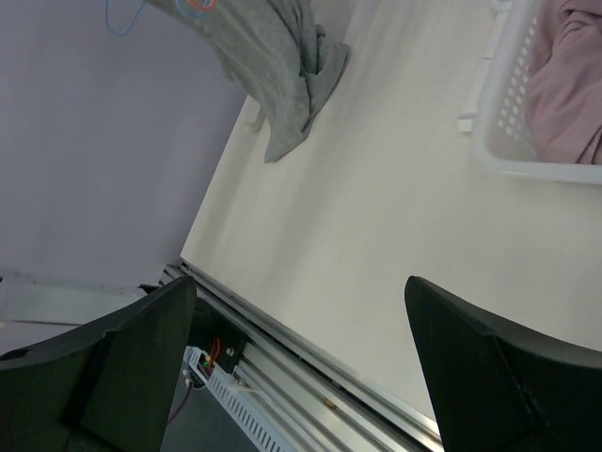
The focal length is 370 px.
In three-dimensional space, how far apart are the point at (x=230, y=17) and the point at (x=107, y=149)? 0.385 metres
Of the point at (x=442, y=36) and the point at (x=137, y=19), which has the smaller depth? The point at (x=442, y=36)
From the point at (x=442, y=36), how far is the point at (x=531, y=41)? 0.222 metres
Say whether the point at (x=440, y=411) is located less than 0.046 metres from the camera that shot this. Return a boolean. False
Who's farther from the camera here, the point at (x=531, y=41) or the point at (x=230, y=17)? The point at (x=230, y=17)
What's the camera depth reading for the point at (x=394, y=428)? 0.397 metres
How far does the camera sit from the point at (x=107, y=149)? 0.779 metres
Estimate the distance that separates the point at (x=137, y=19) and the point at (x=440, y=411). 0.910 metres
